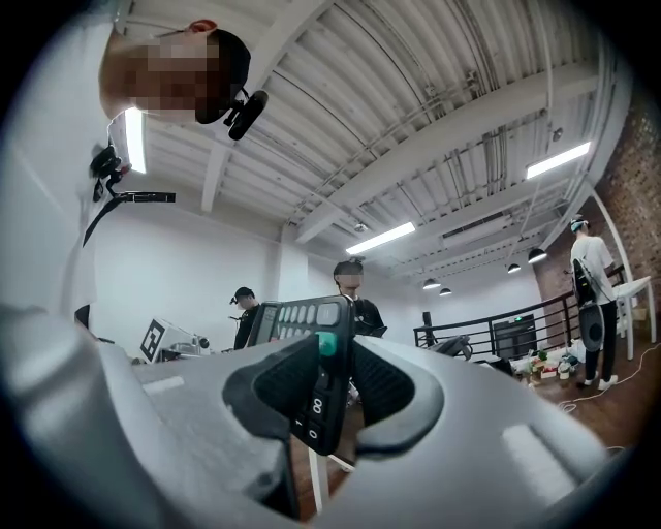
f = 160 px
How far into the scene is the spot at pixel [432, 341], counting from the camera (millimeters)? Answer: 3280 millimeters
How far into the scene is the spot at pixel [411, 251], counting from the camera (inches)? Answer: 161.6 inches
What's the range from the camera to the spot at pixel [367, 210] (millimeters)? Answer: 2588 millimeters
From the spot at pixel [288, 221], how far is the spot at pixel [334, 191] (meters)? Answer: 1.056 meters
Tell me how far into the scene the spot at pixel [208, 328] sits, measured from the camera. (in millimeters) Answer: 1737 millimeters
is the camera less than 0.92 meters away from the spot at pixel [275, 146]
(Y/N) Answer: N
